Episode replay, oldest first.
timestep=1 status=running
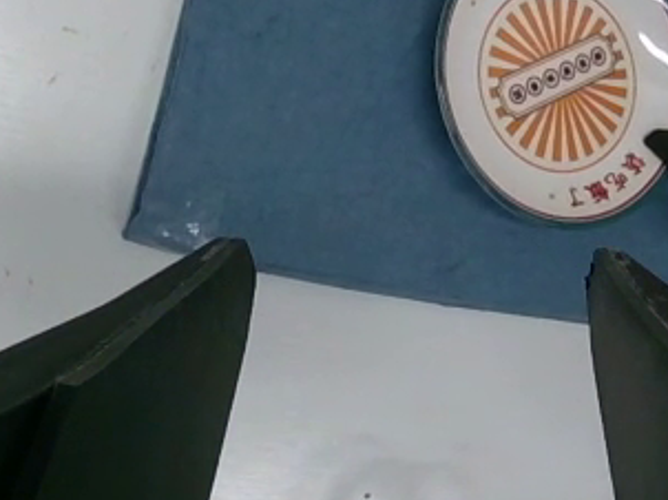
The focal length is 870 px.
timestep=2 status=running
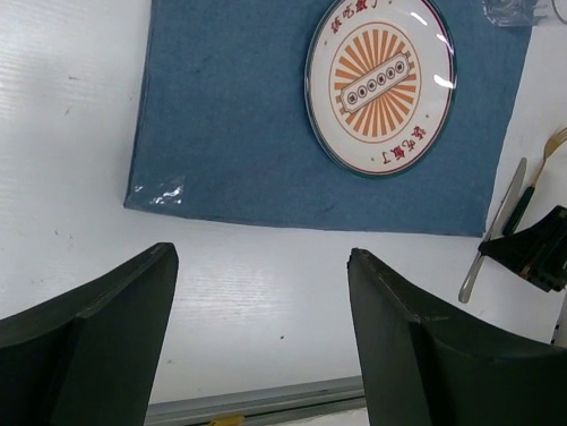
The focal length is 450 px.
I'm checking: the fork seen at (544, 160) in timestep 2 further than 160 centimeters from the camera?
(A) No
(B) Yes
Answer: (A) No
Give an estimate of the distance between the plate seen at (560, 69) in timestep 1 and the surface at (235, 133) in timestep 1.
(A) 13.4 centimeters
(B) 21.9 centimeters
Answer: (B) 21.9 centimeters
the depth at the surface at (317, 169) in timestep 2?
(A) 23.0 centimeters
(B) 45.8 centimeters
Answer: (B) 45.8 centimeters
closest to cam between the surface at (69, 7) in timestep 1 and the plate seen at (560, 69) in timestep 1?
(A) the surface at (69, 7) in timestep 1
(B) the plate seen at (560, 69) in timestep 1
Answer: (A) the surface at (69, 7) in timestep 1
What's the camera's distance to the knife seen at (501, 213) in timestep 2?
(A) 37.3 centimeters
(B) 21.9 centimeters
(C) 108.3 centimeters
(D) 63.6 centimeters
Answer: (D) 63.6 centimeters
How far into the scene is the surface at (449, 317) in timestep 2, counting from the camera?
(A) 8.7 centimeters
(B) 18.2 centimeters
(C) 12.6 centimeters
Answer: (A) 8.7 centimeters
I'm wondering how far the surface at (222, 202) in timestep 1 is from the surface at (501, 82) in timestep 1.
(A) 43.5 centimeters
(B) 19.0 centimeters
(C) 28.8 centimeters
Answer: (B) 19.0 centimeters
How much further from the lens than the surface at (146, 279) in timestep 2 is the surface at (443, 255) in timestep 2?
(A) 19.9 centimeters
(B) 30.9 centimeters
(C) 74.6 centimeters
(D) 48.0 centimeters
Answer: (D) 48.0 centimeters
